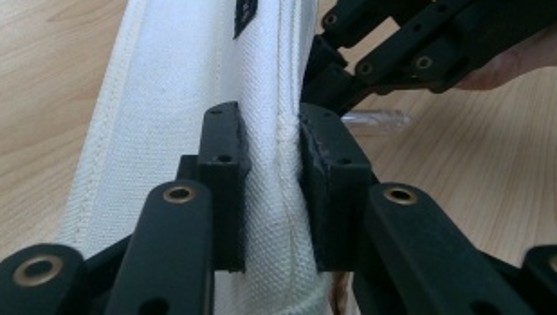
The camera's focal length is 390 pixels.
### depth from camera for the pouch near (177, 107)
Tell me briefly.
Roughly 18.6 centimeters.

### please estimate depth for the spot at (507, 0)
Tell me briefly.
Around 13.2 centimeters.

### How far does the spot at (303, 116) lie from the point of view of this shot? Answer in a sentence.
It's 10.8 centimeters away.

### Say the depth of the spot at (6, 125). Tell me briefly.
Depth: 17.1 centimeters.

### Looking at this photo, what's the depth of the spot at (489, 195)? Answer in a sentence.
The depth is 23.2 centimeters.

